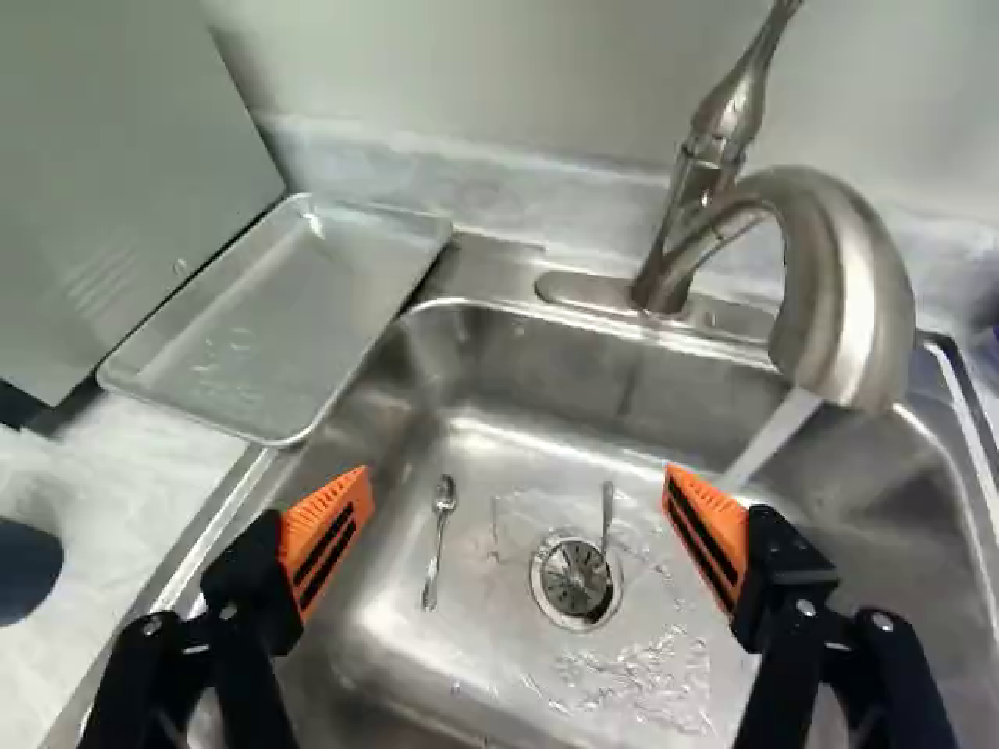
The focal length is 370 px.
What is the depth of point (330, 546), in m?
0.145
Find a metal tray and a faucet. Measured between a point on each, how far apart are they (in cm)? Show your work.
Metal tray: pixel (289, 320), depth: about 39.5 cm
Faucet: pixel (849, 295), depth: about 14.2 cm
Difference across the image: about 37.1 cm
Depth difference = 39.5 - 14.2 = 25.3 cm
Total distance = sqrt(difference across the image^2 + depth difference^2) = sqrt(37.1^2 + 25.3^2) = 44.9 cm
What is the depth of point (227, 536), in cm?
28.3
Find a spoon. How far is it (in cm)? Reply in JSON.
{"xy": [439, 540], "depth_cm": 47.8}
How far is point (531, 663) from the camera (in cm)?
41.4
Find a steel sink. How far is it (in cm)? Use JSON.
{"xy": [451, 671], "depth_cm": 40.8}
